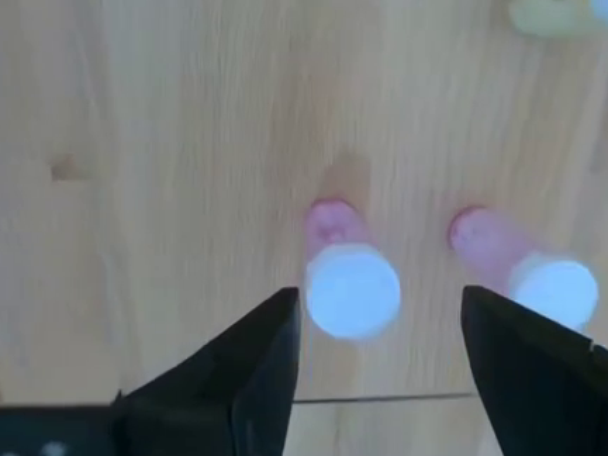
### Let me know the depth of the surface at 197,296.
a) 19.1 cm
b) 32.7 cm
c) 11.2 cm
a

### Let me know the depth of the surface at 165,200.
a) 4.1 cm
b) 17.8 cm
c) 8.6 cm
b

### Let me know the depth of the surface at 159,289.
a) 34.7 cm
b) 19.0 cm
b

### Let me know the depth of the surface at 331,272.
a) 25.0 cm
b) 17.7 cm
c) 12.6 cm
c

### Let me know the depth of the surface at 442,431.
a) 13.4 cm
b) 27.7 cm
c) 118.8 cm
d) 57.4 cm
b

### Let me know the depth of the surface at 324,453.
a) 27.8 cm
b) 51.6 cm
a

